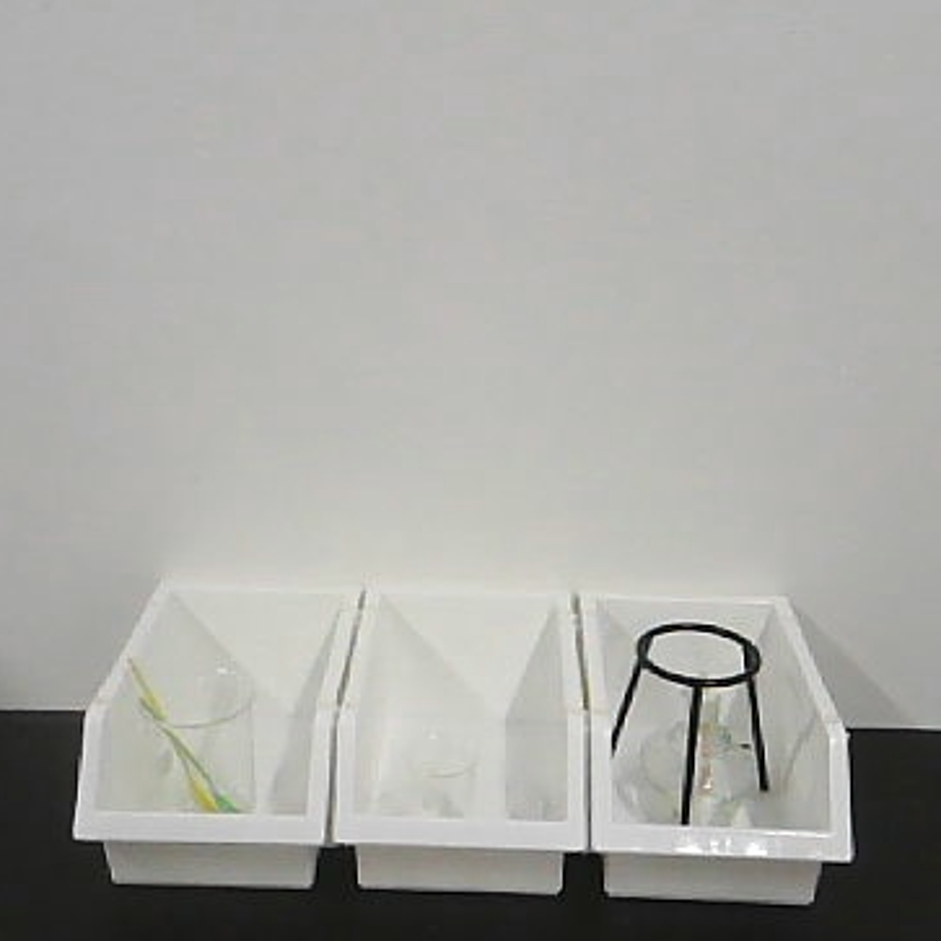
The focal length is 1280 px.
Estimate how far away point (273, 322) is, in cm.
88.3
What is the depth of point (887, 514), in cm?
92.2
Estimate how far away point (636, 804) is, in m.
0.895
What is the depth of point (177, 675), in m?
0.969
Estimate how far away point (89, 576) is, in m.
0.961
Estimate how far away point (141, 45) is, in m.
0.817
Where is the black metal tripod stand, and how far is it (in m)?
(753, 651), 0.938 m
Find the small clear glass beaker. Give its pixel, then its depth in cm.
(441, 766), 92.6 cm
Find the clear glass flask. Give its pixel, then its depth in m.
(724, 758), 0.861 m
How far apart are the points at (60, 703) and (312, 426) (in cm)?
31.1
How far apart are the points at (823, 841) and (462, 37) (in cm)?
54.6
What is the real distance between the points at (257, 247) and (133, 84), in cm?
12.7
